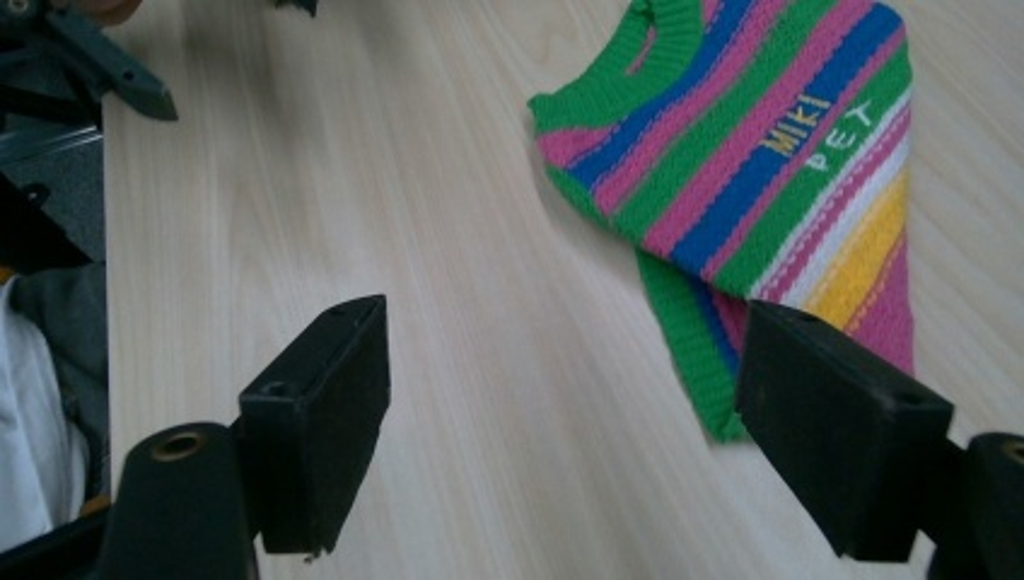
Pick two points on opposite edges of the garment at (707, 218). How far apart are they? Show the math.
Physical size ≈ 11.2 cm
Edge pixels: (598, 220), (905, 217)
Size in the image = √((905 - 598)² + (220 - 217)²) = 307 px
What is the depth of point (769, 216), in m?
0.202
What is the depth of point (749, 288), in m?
0.185
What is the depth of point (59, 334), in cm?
33.9
